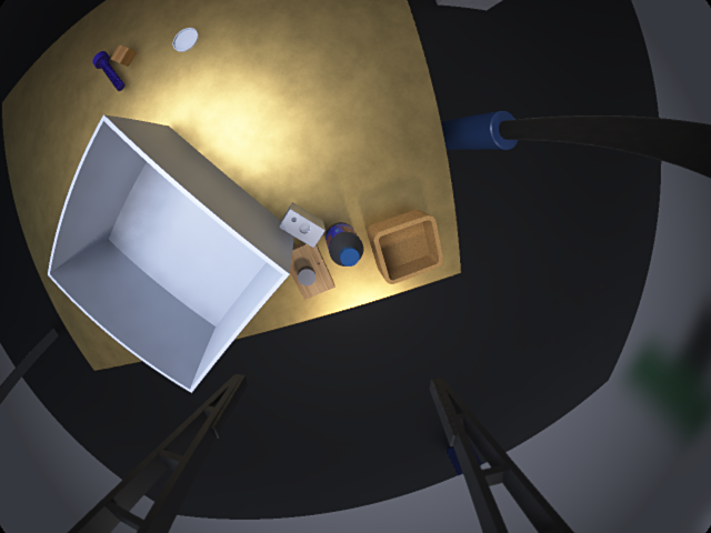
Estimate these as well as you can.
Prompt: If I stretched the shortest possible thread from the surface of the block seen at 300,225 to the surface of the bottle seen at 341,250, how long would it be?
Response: 0.02 metres

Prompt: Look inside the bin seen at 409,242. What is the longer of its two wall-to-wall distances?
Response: 0.11 metres

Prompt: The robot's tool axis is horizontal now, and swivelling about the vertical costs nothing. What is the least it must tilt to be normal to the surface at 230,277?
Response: 90 deg

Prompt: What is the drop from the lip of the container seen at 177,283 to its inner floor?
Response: 0.20 metres

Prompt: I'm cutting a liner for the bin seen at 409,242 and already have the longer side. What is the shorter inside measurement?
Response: 0.09 metres

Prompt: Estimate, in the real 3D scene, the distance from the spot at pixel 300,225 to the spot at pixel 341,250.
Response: 0.08 metres

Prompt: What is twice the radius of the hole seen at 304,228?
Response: 0.02 metres

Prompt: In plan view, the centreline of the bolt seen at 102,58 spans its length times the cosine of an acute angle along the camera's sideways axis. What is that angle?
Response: 52 deg

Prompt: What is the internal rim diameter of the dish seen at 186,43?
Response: 0.05 metres

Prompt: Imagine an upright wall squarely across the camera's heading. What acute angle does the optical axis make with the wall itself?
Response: 24 deg

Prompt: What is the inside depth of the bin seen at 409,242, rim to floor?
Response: 0.05 metres

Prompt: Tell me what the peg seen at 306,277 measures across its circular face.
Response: 0.03 metres

